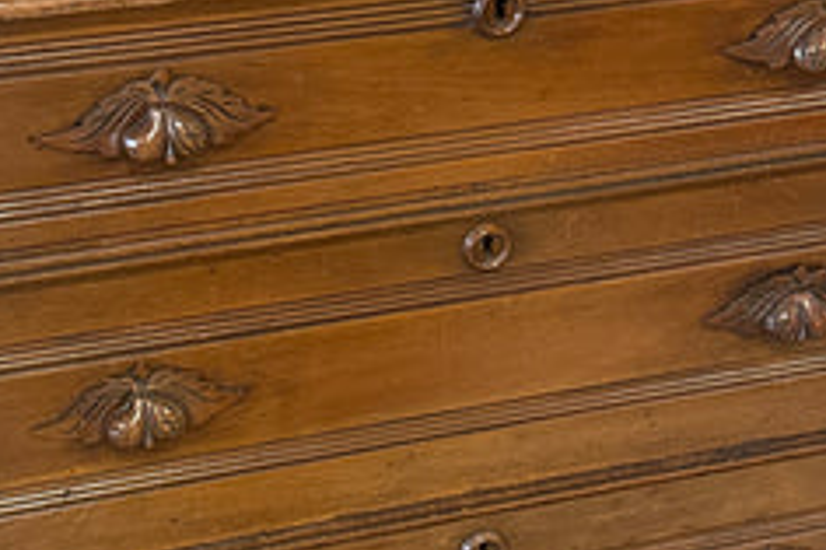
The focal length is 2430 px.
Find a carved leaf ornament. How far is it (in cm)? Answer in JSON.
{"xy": [159, 120], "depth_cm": 163.4}
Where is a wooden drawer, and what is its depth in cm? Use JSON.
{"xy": [414, 92], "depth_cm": 169.8}
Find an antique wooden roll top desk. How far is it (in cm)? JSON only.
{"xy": [414, 78], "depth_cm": 169.3}
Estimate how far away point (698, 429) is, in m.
1.916
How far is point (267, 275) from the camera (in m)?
1.727
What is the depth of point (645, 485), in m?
1.924
